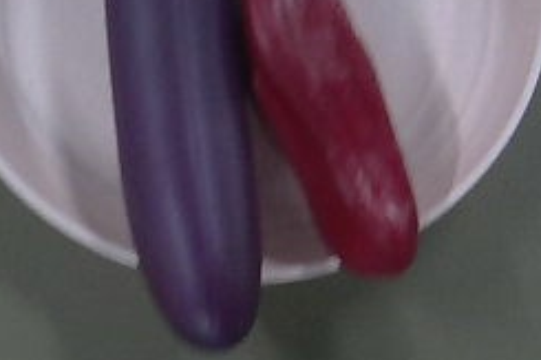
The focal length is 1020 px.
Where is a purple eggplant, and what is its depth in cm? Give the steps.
Location: (171, 12)
Endpoints: (112, 66), (242, 54)
Apparent size = sqrt((242 - 112)^2 + (66 - 54)^2) = 131 px
Actual size ≈ 4.0 cm
Depth = focal length * actual size / apparent size = 1020 * 4.0 / 131 = 31.1 cm
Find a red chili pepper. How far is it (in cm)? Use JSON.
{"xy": [319, 93], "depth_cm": 31.2}
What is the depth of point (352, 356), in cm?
34.7
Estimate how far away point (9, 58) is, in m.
0.349
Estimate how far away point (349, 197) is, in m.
0.312
